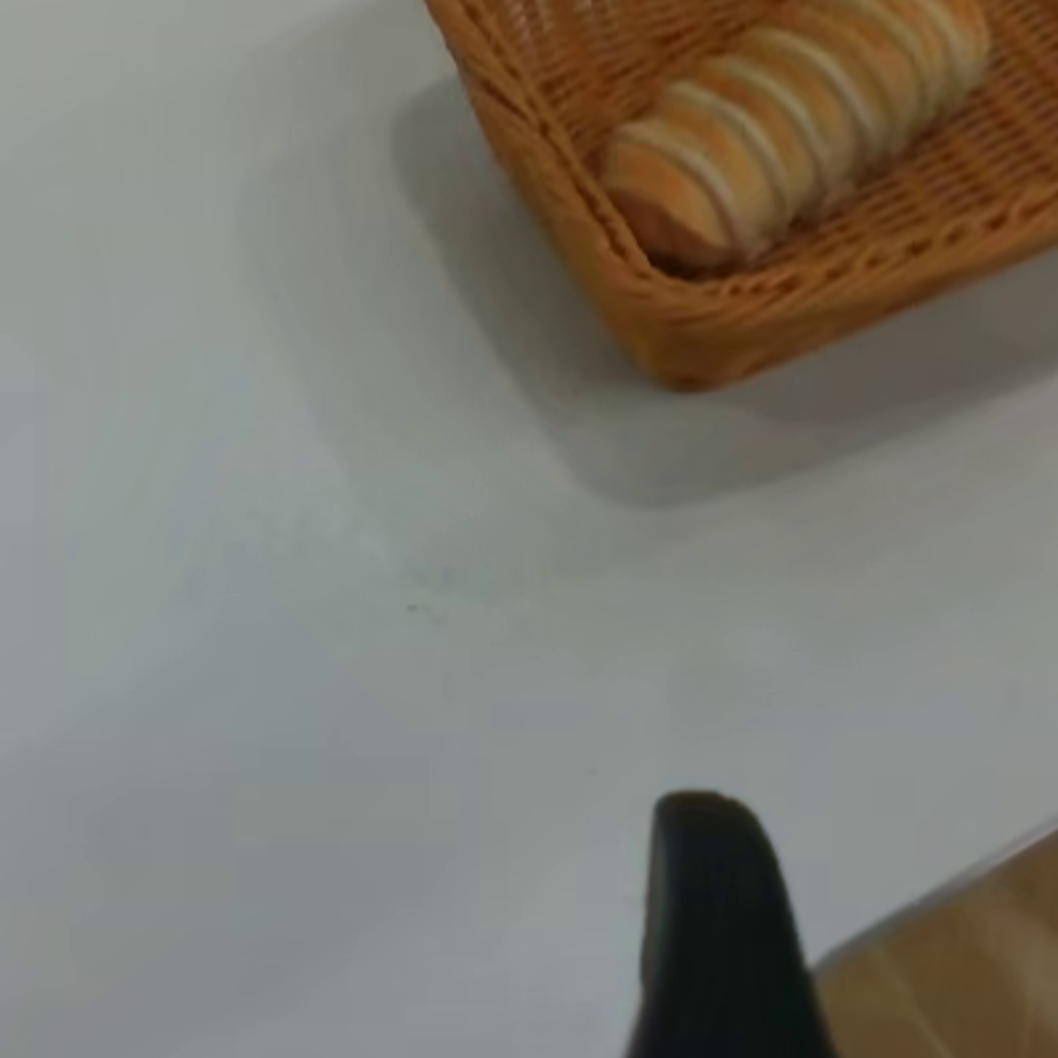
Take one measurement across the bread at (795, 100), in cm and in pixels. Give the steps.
True size ≈ 6.1 cm
Endpoints: (747, 32), (853, 181)
Size in pixels = √((853 − 747)² + (181 − 32)²) = 183 px
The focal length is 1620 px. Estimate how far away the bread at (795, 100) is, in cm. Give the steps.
Distance = focal length × true size ÷ size in pixels = 1620 × 6.1 ÷ 183 = 54.0 cm
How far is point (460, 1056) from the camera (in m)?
0.432
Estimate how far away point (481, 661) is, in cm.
48.9
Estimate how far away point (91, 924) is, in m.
0.453
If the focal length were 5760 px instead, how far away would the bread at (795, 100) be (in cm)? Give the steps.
Distance = focal length × true size ÷ size in pixels = 5760 × 6.1 ÷ 183 = 192.0 cm
